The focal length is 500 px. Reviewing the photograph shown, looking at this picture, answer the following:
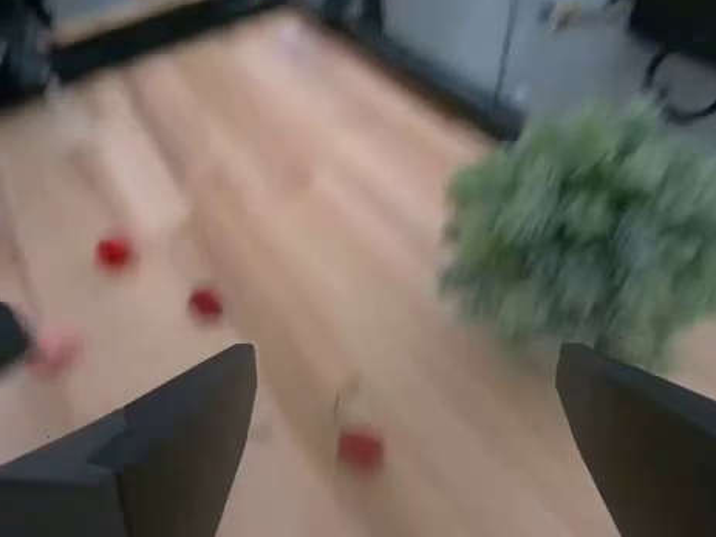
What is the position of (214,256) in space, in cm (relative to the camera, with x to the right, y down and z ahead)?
(-11.1, -0.9, 39.0)

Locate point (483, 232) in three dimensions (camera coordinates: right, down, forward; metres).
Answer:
(0.059, -0.017, 0.237)

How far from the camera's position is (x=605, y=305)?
210 mm

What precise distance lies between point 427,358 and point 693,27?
222.5 cm

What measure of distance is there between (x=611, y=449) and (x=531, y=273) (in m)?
0.147

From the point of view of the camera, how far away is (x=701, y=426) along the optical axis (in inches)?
2.65

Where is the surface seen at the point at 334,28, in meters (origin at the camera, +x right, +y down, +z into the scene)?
(-0.028, -0.288, 0.604)

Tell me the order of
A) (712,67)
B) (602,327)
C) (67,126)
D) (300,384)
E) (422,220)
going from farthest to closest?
(712,67) > (67,126) > (422,220) > (300,384) > (602,327)

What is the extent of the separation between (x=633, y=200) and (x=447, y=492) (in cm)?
17.2

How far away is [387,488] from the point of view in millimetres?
267

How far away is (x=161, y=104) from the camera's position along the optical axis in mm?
543

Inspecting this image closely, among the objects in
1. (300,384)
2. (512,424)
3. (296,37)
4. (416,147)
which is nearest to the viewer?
(512,424)

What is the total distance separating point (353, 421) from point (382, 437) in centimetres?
2.0

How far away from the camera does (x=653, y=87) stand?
1.865 m

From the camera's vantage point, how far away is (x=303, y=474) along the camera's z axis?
276 millimetres

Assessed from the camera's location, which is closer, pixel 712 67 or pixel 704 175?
pixel 704 175

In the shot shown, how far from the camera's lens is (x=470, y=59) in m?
2.098

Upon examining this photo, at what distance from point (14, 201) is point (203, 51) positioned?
0.937 ft

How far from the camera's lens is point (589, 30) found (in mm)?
2227

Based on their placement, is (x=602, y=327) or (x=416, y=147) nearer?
(x=602, y=327)

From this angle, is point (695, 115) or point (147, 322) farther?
point (695, 115)

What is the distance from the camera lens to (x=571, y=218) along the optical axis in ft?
0.689

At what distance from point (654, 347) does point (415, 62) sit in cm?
40.7
